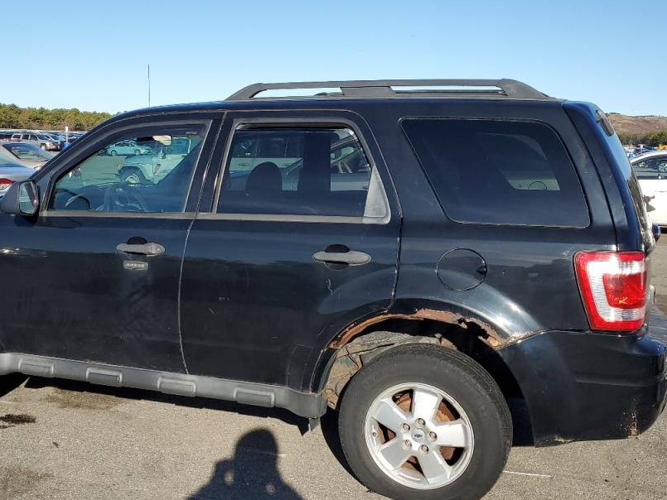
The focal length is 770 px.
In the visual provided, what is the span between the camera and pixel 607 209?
3526mm

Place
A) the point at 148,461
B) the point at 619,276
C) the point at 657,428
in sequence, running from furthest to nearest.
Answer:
the point at 657,428
the point at 148,461
the point at 619,276

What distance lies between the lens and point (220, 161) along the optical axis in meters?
4.14

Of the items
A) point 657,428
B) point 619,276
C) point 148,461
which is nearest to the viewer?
point 619,276

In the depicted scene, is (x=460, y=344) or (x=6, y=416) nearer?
(x=460, y=344)

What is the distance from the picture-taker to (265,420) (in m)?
4.82

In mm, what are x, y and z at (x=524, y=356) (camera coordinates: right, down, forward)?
(867, 488, 3533)

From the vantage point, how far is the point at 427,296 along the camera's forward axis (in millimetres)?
3601

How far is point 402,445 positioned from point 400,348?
0.48m

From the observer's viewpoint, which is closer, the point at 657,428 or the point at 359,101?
the point at 359,101

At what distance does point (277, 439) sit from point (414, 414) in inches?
46.4

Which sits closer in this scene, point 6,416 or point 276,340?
point 276,340

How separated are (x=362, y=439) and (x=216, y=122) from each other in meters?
1.86

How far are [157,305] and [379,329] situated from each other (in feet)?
3.95

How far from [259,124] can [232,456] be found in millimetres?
1844

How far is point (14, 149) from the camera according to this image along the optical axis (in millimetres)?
14581

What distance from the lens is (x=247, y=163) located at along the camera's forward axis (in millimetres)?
4111

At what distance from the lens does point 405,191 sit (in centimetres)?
377

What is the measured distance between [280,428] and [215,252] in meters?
1.36

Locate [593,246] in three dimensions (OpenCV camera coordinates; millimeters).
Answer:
(1144, -13, 3465)

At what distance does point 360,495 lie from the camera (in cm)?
383

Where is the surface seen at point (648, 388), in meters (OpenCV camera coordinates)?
(1.41, 0.63, 3.50)

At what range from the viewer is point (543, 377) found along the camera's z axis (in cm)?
353
